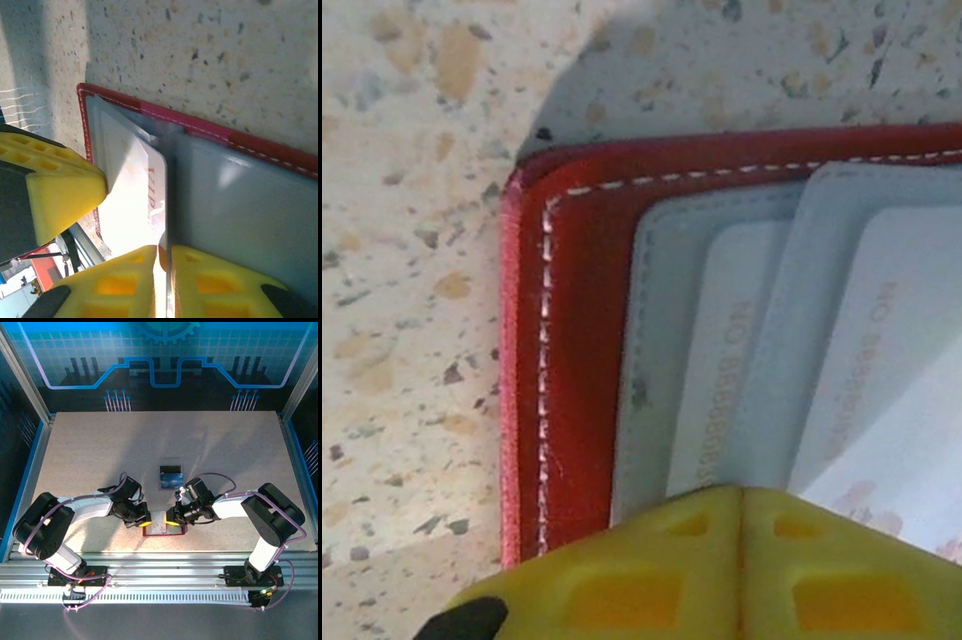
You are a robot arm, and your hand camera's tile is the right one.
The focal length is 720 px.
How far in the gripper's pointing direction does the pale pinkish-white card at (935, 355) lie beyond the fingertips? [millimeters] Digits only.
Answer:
16
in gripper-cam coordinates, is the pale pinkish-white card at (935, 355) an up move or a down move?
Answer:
up
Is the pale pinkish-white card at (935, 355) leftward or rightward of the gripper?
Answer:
right
